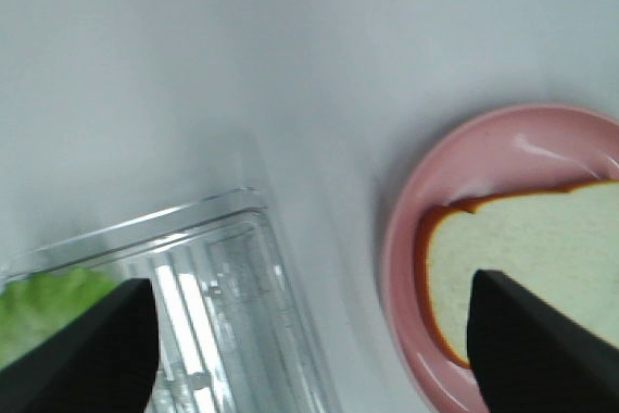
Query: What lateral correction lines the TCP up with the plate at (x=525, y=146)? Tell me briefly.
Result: Something like 13.8 centimeters to the right.
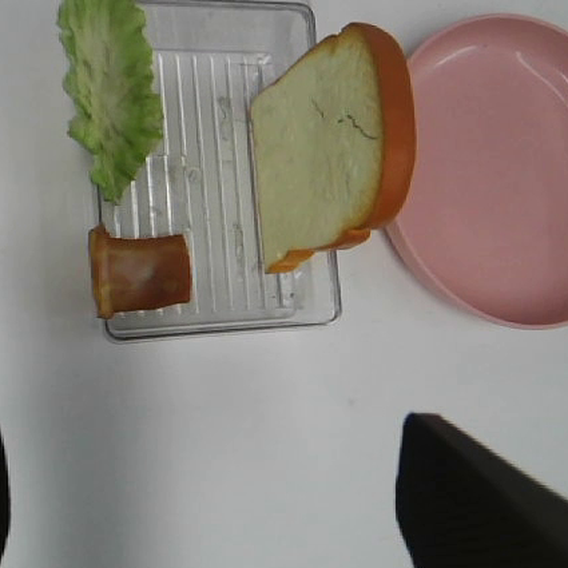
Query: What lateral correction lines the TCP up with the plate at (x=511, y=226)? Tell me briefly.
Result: Something like 21.8 centimeters to the right.
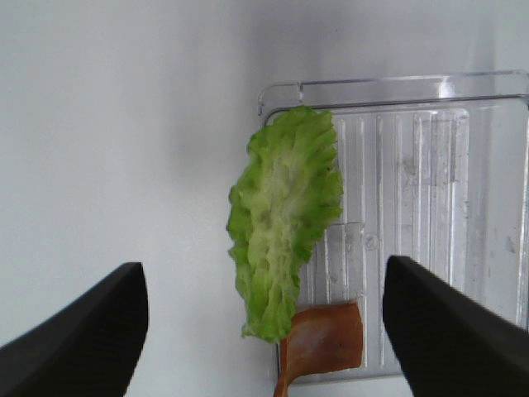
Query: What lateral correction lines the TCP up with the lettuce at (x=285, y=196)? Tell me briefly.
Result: Something like 1.3 centimeters to the right.
